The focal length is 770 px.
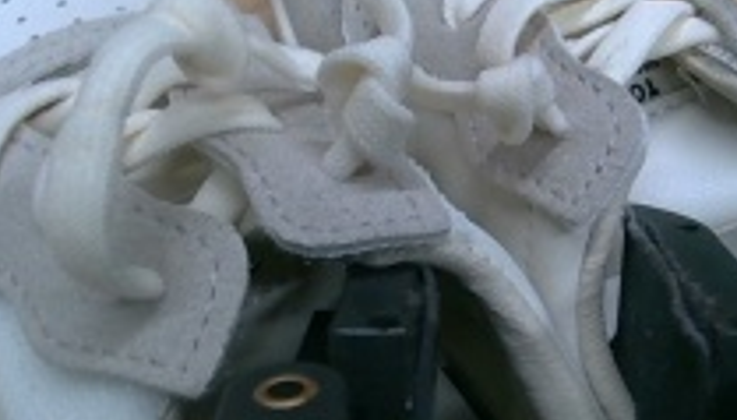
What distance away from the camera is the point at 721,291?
0.07 m

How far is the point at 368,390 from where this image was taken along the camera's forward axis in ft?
0.24

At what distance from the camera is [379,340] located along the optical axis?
0.240ft

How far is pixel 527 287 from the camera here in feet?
0.28

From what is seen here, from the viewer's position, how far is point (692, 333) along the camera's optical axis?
7.2 centimetres

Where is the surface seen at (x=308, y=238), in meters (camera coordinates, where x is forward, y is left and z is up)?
(0.082, 0.006, -0.003)

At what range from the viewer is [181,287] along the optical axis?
0.279 feet

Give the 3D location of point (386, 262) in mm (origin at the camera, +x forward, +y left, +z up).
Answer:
(85, -2, -6)

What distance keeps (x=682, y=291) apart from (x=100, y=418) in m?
0.07

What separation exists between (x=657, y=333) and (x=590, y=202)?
0.052ft

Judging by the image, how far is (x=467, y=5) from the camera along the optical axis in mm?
94

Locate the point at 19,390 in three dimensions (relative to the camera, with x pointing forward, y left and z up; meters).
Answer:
(0.095, 0.041, -0.021)

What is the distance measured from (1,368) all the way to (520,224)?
0.06 m

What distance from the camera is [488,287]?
8.4 centimetres

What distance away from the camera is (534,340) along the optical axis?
83mm
